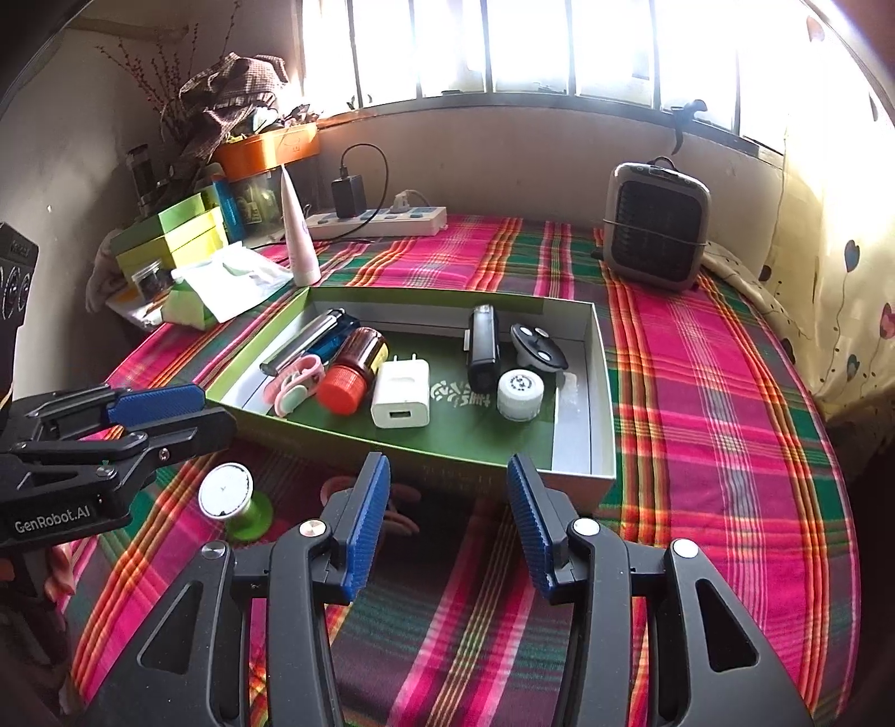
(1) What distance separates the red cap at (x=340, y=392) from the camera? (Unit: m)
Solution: That's 0.196 metres.
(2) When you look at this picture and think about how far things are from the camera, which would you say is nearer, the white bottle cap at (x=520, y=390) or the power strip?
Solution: The white bottle cap is nearer.
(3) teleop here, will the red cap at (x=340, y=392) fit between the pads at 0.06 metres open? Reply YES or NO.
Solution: YES
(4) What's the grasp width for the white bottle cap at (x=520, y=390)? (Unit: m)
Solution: Best guess: 0.027 metres.
